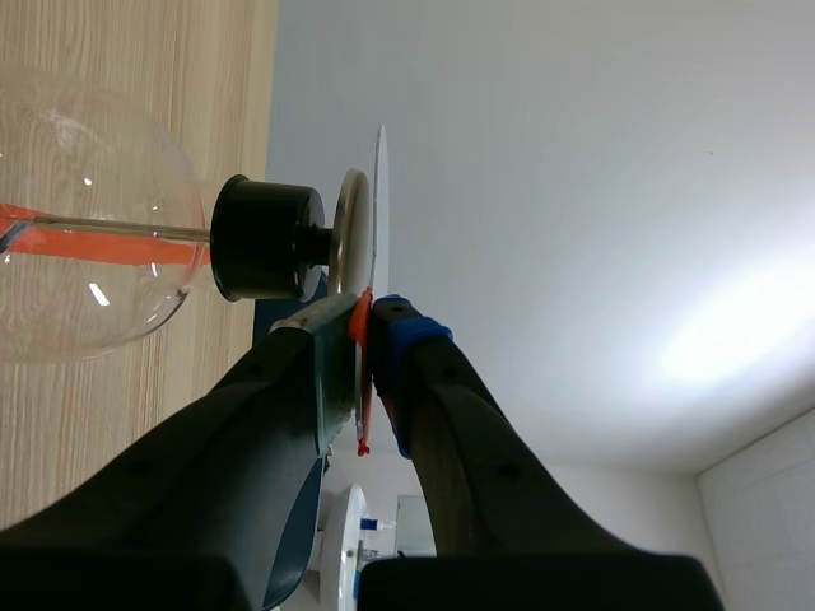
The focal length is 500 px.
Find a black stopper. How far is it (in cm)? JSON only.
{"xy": [270, 242], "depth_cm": 13.9}
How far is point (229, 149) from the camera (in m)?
0.426
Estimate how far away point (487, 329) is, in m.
1.736
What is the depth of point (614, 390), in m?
2.032
